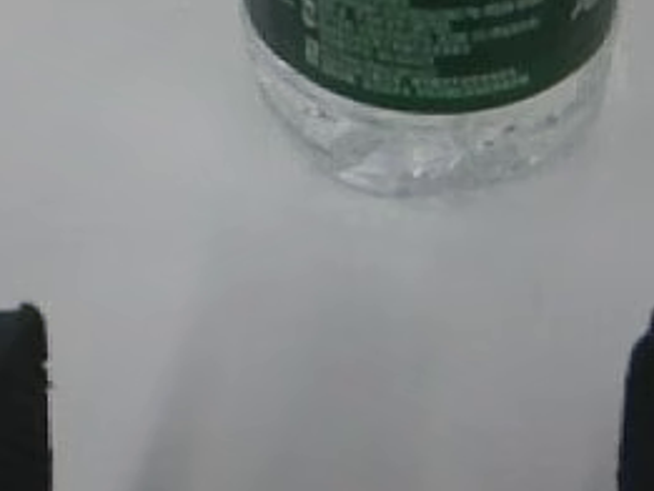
In this picture, how far from the camera is the point at (452,184), in centimeters? 19.2
What depth does the camera see the point at (63,181) at, in centimeters? 20.5
What depth does the camera see the point at (327,404) at, in centimeters? 18.1
Please report the distance between the lens and the point at (33,271). Give it in centimeters. 19.6
So is the point at (374,91) further from the camera than 30 cm, would you say? Yes or no? no
Where along the depth axis is the point at (334,169), counting from the camera, in centimeters? 19.5
